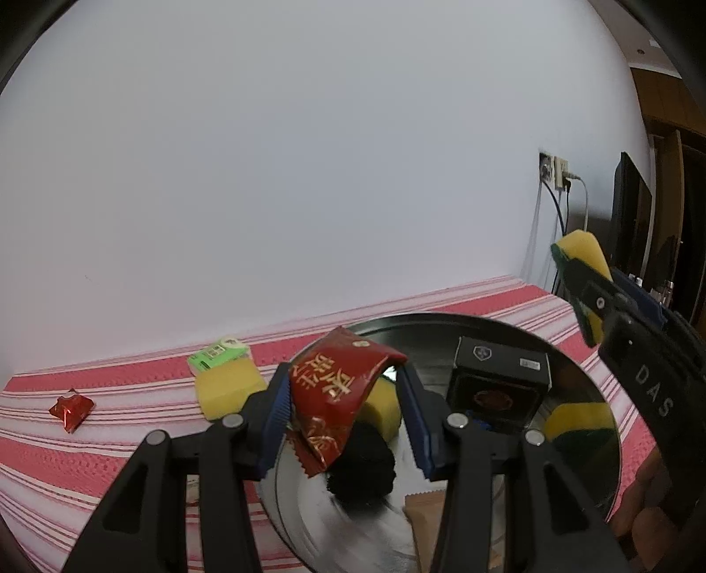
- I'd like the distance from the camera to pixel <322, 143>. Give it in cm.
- 29.1 cm.
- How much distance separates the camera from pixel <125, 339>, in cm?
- 30.1 cm.
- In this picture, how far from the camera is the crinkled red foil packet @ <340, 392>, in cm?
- 10.0 cm.
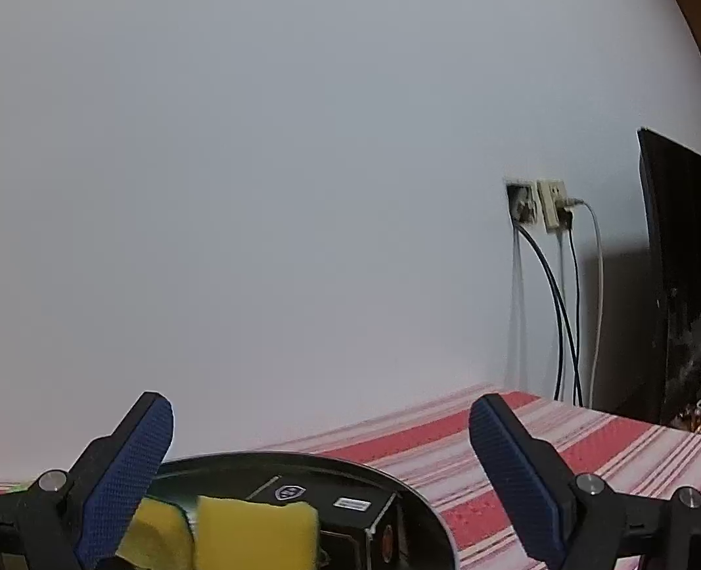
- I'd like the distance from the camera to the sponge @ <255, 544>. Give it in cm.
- 17.7 cm.
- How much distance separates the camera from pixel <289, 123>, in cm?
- 46.1 cm.
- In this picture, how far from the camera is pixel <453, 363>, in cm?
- 56.0 cm.
